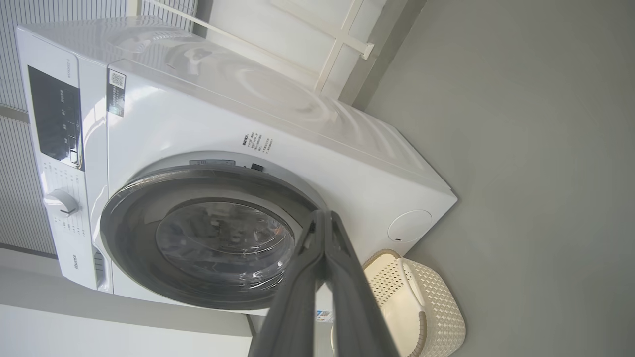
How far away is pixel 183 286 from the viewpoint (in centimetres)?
60.0

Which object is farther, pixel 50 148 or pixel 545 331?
pixel 50 148

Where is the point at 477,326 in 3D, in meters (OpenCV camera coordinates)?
(0.310, 0.244, 0.458)

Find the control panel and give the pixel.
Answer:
(55,119)

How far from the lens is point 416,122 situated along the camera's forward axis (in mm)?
816

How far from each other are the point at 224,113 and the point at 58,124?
0.31 meters

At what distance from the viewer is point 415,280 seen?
1.636ft

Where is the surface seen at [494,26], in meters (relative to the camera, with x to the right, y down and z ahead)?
(0.470, -0.460, 0.616)

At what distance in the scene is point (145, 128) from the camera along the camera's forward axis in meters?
0.41

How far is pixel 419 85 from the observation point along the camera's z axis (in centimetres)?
85.3

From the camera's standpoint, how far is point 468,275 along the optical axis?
0.50m

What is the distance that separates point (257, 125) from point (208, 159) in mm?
105

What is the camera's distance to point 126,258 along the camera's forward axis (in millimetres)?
492

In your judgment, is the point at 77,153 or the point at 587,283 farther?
the point at 77,153

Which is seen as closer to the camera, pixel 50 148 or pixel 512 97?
pixel 50 148

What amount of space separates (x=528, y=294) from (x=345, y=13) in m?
1.28

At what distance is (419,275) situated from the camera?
52.1 cm

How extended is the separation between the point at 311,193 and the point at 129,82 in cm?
34.6
